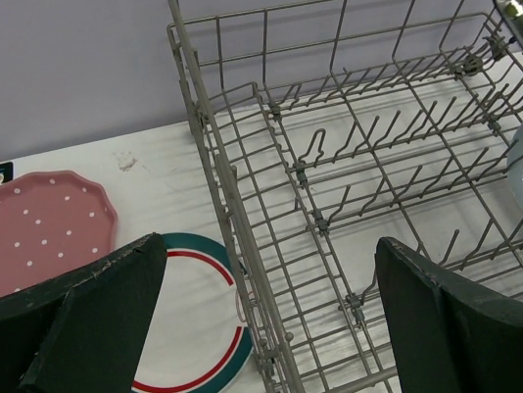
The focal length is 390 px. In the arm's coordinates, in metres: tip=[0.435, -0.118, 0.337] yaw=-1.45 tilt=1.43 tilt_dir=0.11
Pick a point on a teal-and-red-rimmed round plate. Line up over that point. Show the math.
Teal-and-red-rimmed round plate: at (197, 348)
Going straight down, the gripper lands at: (259, 360)
Gap right in the picture ≈ -0.069 m
Gap up in the picture ≈ 0.017 m
Picture right, in the arm's axes = (cos(yaw), sin(yaw)) = (cos(-1.45), sin(-1.45)) = (0.121, -0.993)
Picture up, in the arm's axes = (-sin(yaw), cos(yaw)) = (0.993, 0.121)
Move = gap right * picture right + gap up * picture up = -0.069 * (0.121, -0.993) + 0.017 * (0.993, 0.121) = (0.009, 0.071) m
New position = tip + move = (0.435, -0.118) + (0.009, 0.071) = (0.444, -0.047) m
Distance to move = sqrt(0.009^2 + 0.071^2) = 0.072 m
Lined up before moving (within 0.02 m)? 0.072 >= 0.02, so no
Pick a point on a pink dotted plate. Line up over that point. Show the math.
Pink dotted plate: at (45, 223)
Going straight down, the gripper lands at: (259, 360)
Gap right in the picture ≈ -0.278 m
Gap up in the picture ≈ 0.161 m
Picture right, in the arm's axes = (cos(yaw), sin(yaw)) = (cos(-1.45), sin(-1.45)) = (0.121, -0.993)
Picture up, in the arm's axes = (-sin(yaw), cos(yaw)) = (0.993, 0.121)
Move = gap right * picture right + gap up * picture up = -0.278 * (0.121, -0.993) + 0.161 * (0.993, 0.121) = (0.126, 0.296) m
New position = tip + move = (0.435, -0.118) + (0.126, 0.296) = (0.561, 0.178) m
Distance to move = sqrt(0.126^2 + 0.296^2) = 0.322 m
Lined up before moving (within 0.02 m)? 0.322 >= 0.02, so no
